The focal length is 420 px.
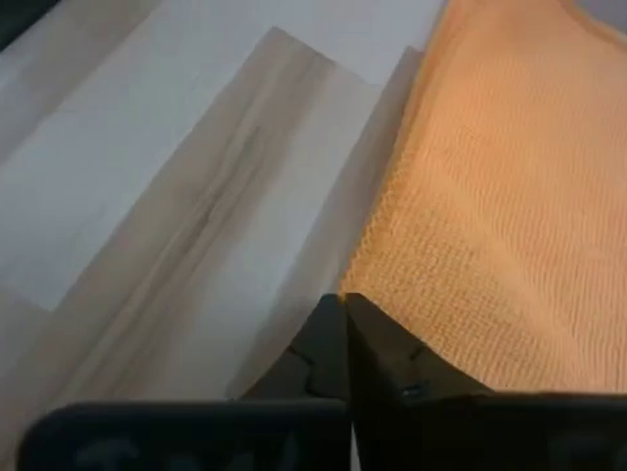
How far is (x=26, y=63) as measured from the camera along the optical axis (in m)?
0.105

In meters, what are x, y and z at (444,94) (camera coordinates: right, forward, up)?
(0.043, 0.140, 0.046)

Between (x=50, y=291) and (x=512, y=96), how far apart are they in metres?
0.152

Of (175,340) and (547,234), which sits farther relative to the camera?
(547,234)

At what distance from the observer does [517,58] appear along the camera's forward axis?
0.511 ft

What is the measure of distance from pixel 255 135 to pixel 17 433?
0.287 feet

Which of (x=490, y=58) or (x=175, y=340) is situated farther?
(x=490, y=58)

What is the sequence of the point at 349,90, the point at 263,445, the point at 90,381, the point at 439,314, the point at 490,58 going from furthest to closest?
the point at 490,58 → the point at 349,90 → the point at 439,314 → the point at 90,381 → the point at 263,445

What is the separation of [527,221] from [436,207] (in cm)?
3.2

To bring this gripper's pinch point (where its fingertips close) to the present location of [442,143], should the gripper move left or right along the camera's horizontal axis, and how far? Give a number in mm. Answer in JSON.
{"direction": "right", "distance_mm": 33}

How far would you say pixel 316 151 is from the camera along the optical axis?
12.1 centimetres

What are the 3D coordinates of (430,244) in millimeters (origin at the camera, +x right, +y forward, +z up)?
(32, 118, -2)

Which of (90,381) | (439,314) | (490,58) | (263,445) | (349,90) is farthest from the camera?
(490,58)

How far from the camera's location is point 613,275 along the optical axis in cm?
13.4

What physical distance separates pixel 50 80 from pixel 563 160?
0.517 feet

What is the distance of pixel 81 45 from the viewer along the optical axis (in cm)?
11.1

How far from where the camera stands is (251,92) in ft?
0.403

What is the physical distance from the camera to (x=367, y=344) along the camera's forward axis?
7.8 centimetres

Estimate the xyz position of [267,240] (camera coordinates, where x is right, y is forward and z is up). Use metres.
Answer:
(-0.012, 0.109, -0.001)

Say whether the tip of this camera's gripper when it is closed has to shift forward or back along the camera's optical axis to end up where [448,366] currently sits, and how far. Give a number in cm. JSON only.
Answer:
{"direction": "back", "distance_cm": 4.1}

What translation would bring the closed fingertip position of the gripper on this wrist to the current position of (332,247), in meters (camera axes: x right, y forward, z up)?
(-0.002, 0.001, 0.016)

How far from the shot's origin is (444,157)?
130 millimetres

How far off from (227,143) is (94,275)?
0.048 metres

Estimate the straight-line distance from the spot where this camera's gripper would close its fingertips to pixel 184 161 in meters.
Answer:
0.055

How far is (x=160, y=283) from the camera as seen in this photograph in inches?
3.84

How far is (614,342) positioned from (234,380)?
0.110 m

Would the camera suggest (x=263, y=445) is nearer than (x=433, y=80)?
Yes
